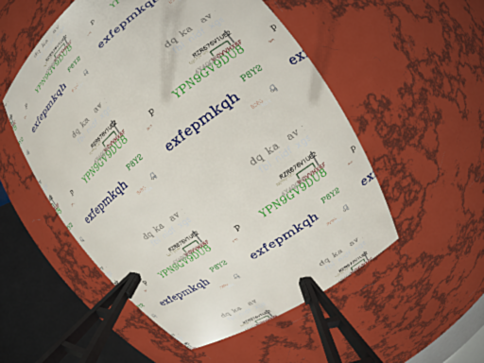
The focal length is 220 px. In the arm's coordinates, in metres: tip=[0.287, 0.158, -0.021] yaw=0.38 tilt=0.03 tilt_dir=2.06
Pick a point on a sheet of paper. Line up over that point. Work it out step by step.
Sheet of paper: at (197, 159)
Going straight down, the gripper lands at: (223, 237)
Error right in the picture ≈ -0.015 m
Error up in the picture ≈ 0.050 m
Picture right, in the arm's axes = (cos(yaw), sin(yaw)) = (cos(0.38), sin(0.38)) = (0.929, 0.371)
Picture up, in the arm's axes = (-sin(yaw), cos(yaw)) = (-0.371, 0.929)
Move = error right × picture right + error up × picture up = -0.015 × (0.929, 0.371) + 0.050 × (-0.371, 0.929) = (-0.032, 0.041) m
Target = tip + move = (0.287, 0.158) + (-0.032, 0.041) = (0.255, 0.199) m
Length of the move = √((-0.032)² + 0.041²) = 0.052 m
Already lined up (within 0.02 m)? 0.052 ≥ 0.02, so no
